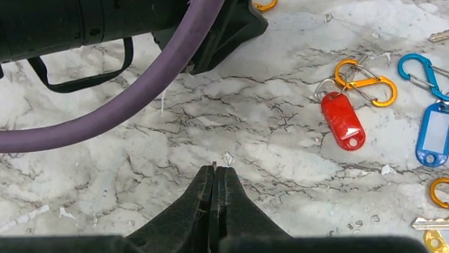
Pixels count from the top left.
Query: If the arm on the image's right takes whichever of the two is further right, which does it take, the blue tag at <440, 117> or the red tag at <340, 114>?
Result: the blue tag
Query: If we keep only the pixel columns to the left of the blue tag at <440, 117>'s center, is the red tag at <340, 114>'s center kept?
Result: yes
